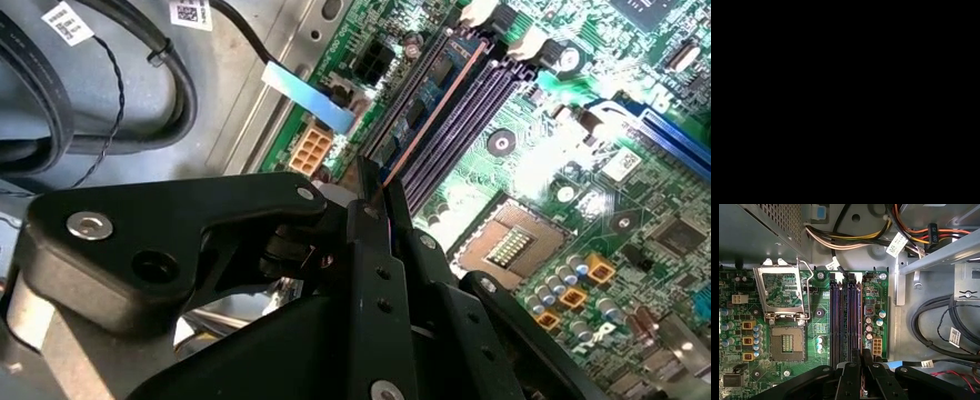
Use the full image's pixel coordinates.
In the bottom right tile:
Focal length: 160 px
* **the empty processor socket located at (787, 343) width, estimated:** 40 mm.
